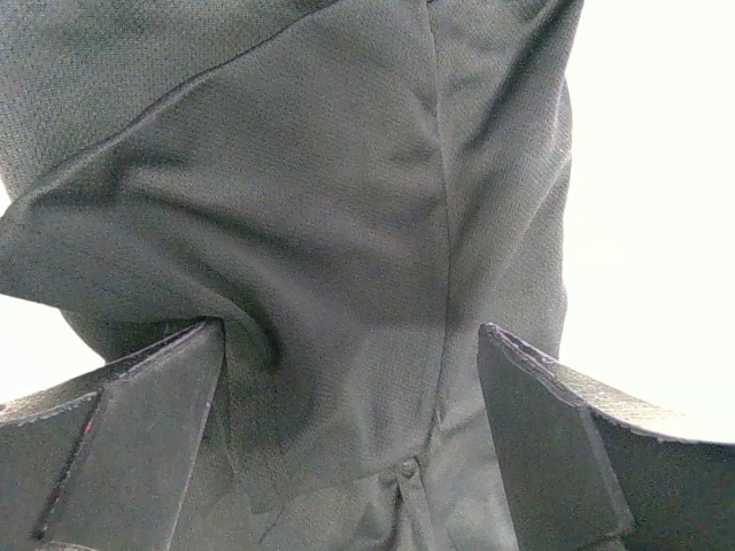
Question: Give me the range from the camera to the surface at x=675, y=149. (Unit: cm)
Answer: Looks like 23.5 cm.

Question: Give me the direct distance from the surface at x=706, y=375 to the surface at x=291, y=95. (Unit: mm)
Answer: About 353 mm apart.

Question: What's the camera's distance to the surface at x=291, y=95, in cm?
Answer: The depth is 13.0 cm.

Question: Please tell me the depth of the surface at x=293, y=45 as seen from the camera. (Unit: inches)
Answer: Approximately 5.0 in.

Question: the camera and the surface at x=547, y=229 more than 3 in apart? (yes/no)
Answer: yes

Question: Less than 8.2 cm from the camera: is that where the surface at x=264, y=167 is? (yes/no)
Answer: no

